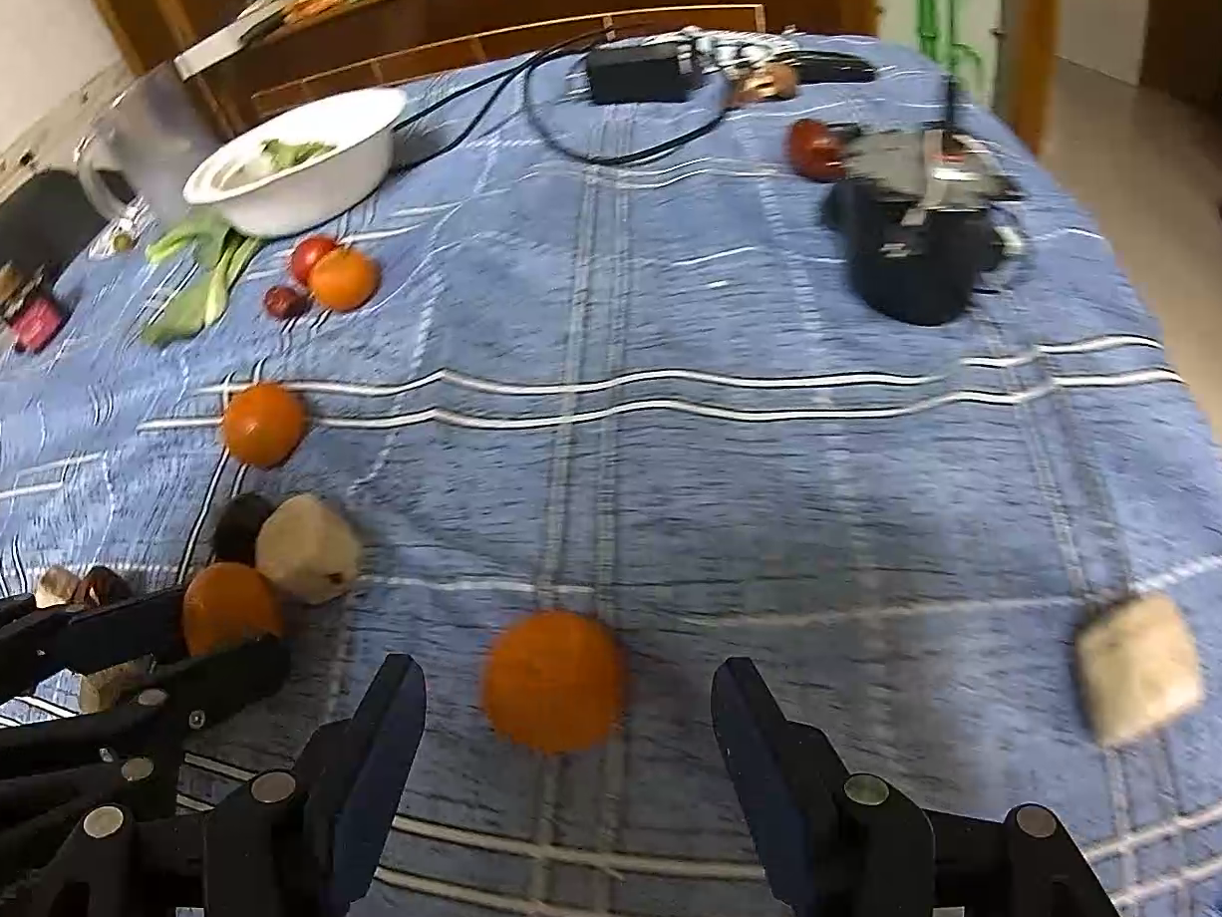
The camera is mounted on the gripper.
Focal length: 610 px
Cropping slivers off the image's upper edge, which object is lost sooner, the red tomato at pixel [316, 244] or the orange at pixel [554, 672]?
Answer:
the red tomato
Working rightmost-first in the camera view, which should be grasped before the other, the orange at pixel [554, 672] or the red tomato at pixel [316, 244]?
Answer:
the orange
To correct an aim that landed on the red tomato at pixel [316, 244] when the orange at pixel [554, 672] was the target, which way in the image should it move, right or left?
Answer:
right
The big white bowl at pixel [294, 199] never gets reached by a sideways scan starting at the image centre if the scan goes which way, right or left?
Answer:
right
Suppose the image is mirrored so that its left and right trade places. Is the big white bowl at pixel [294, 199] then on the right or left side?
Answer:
right
